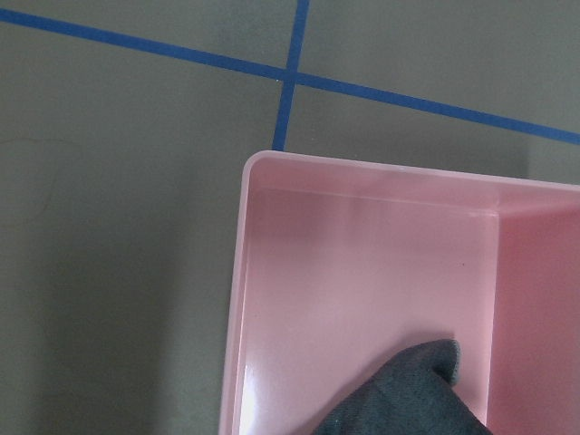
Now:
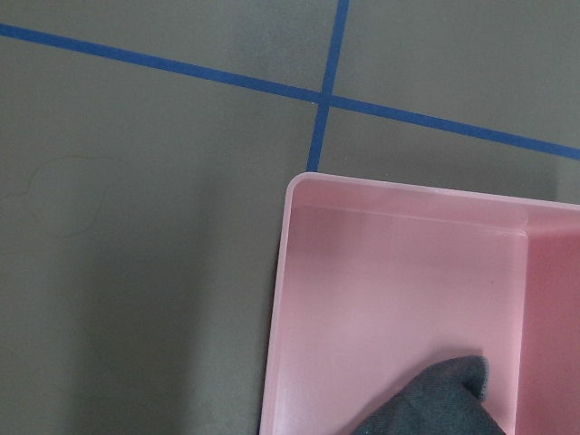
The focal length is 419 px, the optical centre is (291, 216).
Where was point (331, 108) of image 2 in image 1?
[296, 86]
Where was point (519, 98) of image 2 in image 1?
[491, 75]
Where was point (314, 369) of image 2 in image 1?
[283, 358]
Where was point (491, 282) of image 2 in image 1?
[463, 264]
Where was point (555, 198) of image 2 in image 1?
[527, 175]
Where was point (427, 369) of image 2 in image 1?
[398, 354]
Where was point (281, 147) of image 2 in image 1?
[244, 127]
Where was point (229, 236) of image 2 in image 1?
[191, 221]
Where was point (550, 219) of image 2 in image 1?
[521, 198]
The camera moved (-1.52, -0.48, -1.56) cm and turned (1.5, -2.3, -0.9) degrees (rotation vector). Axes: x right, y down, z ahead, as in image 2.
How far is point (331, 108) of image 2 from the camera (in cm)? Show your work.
Same point in image 1: (296, 86)
Lens distortion: small
Corrected for the turn = (296, 86) rotated by (-1.5, 2.3, 0.9) degrees = (315, 98)
Parallax in x = 315 - 331 = -16 px
Pixels from centre = 315 - 291 = 24 px
Depth = (focal length * move right - pixels from centre * move ahead) / parallax = (419 * (-1.52) - 24 * (-1.56)) / (-16) = (-636.88 - (-37.44)) / (-16) = -599.44 / (-16) = 37.5 cm
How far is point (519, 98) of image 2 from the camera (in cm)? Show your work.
Same point in image 1: (491, 75)
Lens distortion: small
Corrected for the turn = (491, 75) rotated by (-1.5, 2.3, 0.9) degrees = (512, 88)
Parallax in y = 88 - 98 = -10 px
Pixels from centre = 88 - 216 = -128 px
Depth = (focal length * move down - pixels from centre * move ahead) / parallax = (419 * (-0.48) - (-128) * (-1.56)) / (-10) = (-201.12 - 199.68) / (-10) = -400.8 / (-10) = 40.1 cm
